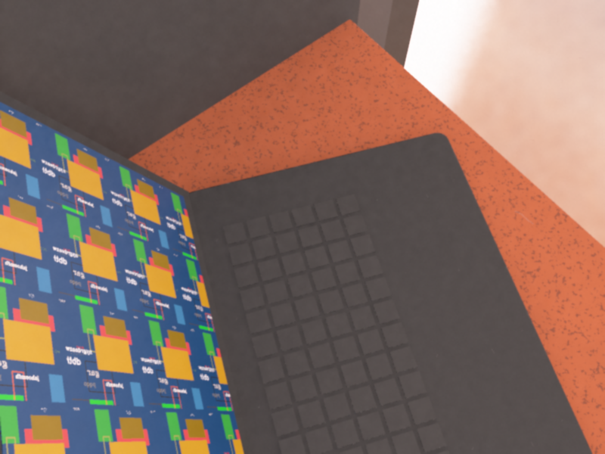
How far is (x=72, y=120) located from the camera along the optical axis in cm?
47.8

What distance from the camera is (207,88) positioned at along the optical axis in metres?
0.56

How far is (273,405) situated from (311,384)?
31 mm

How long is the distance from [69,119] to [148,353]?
0.639 ft

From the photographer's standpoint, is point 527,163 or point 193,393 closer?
point 193,393

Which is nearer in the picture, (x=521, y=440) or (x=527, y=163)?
(x=521, y=440)

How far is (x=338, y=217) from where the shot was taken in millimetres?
522

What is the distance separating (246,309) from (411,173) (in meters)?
0.18

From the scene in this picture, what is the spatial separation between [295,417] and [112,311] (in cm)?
15.5

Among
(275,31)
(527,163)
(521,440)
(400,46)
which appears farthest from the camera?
(400,46)

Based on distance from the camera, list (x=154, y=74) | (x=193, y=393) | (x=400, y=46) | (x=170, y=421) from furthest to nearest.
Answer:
(x=400, y=46) > (x=154, y=74) > (x=193, y=393) > (x=170, y=421)

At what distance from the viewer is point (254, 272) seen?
49.9 centimetres

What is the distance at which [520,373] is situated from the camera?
18.41 inches

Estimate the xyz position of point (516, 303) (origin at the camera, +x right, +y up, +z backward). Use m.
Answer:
(0.163, -0.059, -0.491)

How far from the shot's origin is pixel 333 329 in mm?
480

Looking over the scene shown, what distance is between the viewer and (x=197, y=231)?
1.690 ft

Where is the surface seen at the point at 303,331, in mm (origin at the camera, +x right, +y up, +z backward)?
(1, -78, -479)

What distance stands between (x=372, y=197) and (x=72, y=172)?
23.9 centimetres

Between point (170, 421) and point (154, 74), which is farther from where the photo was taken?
point (154, 74)

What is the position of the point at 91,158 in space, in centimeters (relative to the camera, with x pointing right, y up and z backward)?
(-14.0, 4.5, -42.6)

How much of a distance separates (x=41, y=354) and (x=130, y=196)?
0.521ft

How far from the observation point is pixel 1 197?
1.106 feet

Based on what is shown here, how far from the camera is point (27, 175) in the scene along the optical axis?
0.36 metres
